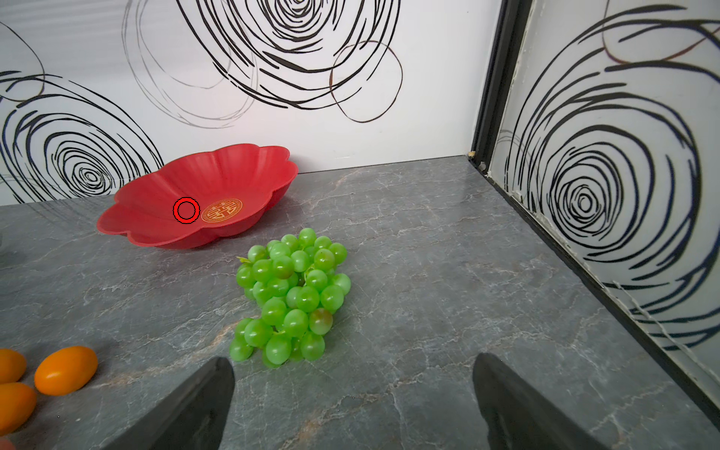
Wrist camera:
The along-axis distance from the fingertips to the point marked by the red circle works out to 303 mm.
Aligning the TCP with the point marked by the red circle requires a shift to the left.
